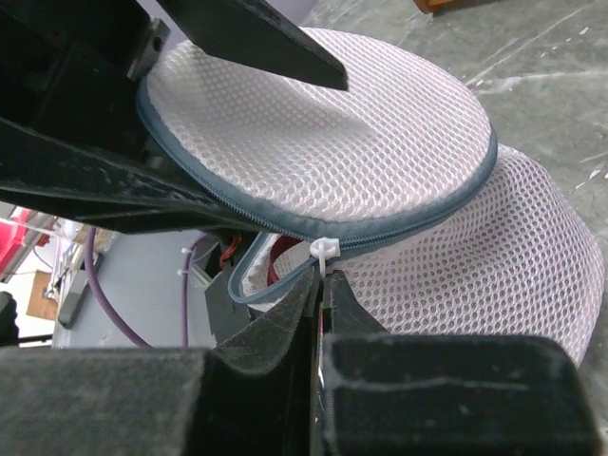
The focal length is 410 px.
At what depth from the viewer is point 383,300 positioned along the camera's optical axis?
156 mm

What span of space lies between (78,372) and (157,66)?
154 mm

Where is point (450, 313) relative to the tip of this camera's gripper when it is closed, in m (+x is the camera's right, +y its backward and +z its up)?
(0.050, -0.011, -0.016)

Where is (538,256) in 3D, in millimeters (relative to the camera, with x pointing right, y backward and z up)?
(105, -175, -13)

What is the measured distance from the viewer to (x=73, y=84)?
0.142 m

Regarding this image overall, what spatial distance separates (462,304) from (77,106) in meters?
0.157

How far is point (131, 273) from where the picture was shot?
69.1cm

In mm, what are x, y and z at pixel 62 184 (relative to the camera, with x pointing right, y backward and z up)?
(-69, -125, 13)

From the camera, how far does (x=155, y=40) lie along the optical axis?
168mm

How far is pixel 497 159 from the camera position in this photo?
7.45 inches

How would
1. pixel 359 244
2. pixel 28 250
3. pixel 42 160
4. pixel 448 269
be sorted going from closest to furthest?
pixel 42 160 → pixel 359 244 → pixel 448 269 → pixel 28 250

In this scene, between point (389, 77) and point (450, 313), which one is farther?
point (389, 77)

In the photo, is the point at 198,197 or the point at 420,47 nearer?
the point at 198,197

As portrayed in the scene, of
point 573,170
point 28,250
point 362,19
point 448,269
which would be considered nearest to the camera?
point 448,269

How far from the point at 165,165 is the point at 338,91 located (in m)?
0.078

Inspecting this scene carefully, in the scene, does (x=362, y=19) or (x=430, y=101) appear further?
(x=362, y=19)

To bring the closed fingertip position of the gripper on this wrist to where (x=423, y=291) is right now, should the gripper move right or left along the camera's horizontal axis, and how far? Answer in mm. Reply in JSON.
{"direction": "right", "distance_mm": 39}

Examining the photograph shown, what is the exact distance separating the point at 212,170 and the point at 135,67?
0.055 meters

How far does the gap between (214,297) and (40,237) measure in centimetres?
102.0

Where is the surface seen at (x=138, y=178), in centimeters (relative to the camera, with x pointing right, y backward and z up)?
(-5.2, -13.5, 1.6)

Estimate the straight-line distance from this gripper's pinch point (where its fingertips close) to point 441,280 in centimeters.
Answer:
5.0

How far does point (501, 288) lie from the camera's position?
166 millimetres

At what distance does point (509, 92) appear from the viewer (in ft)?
1.042

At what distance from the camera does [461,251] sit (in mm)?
167

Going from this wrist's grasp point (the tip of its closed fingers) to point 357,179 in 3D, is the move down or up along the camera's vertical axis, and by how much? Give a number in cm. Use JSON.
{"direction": "up", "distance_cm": 3.6}

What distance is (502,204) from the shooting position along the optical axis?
179 mm

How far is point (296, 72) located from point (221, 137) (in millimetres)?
39
